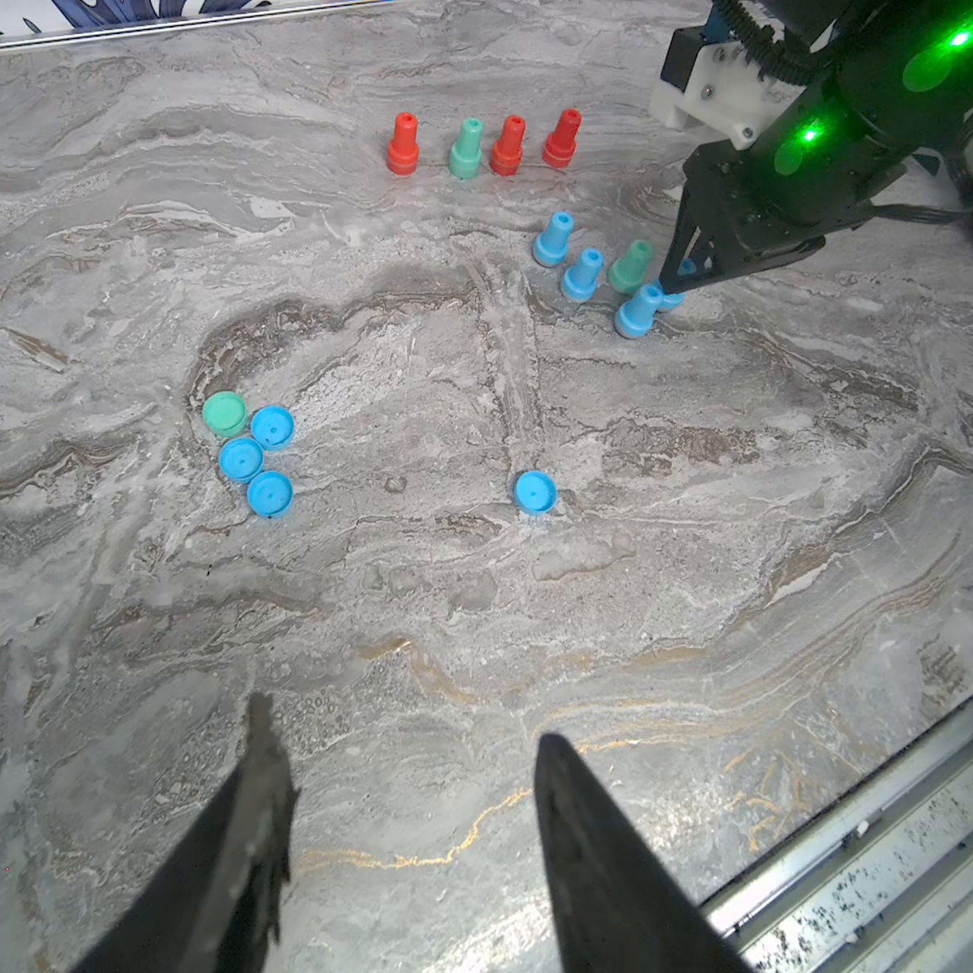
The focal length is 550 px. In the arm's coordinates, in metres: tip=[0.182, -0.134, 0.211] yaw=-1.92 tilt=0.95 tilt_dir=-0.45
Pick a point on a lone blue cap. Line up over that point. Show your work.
Lone blue cap: at (535, 491)
Going straight down, the gripper lands at: (359, 759)
Error right in the image ≈ 0.105 m
Error up in the image ≈ 0.141 m
Image right, in the arm's axes = (cos(yaw), sin(yaw)) = (cos(-1.92), sin(-1.92)) = (-0.342, -0.940)
Image up, in the arm's axes = (-sin(yaw), cos(yaw)) = (0.940, -0.342)
Move = error right × image right + error up × image up = 0.105 × (-0.342, -0.940) + 0.141 × (0.940, -0.342) = (0.097, -0.147) m
Target = tip + move = (0.182, -0.134) + (0.097, -0.147) = (0.279, -0.281) m
Length of the move = √(0.097² + (-0.147)²) = 0.176 m
Lined up already (within 0.02 m)? 0.176 ≥ 0.02, so no
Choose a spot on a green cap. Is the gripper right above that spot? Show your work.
Green cap: at (225, 414)
Going straight down, the gripper lands at: (359, 759)
Error right in the image ≈ -0.091 m
Error up in the image ≈ 0.179 m
Image right, in the arm's axes = (cos(yaw), sin(yaw)) = (cos(-1.92), sin(-1.92)) = (-0.342, -0.940)
Image up, in the arm's axes = (-sin(yaw), cos(yaw)) = (0.940, -0.342)
Move = error right × image right + error up × image up = -0.091 × (-0.342, -0.940) + 0.179 × (0.940, -0.342) = (0.199, 0.024) m
Target = tip + move = (0.182, -0.134) + (0.199, 0.024) = (0.381, -0.110) m
Length of the move = √(0.199² + 0.024²) = 0.200 m
Lined up (within 0.02 m)? 0.200 ≥ 0.02, so no
